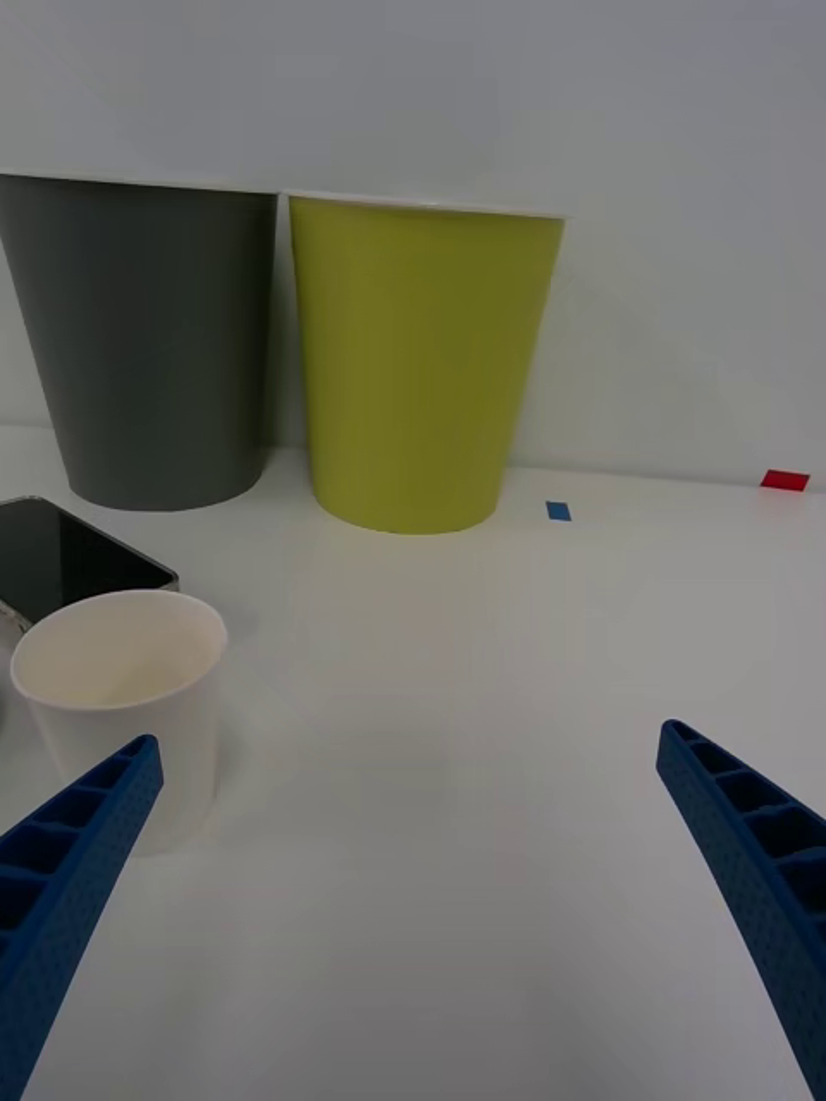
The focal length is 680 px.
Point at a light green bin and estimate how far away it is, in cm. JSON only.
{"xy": [422, 360], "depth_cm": 44.8}
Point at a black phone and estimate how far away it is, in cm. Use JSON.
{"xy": [59, 556], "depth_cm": 37.8}
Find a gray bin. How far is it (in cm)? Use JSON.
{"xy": [147, 341], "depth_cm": 45.0}
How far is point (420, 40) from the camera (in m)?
0.513
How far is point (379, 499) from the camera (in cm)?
50.7
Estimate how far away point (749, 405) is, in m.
0.633
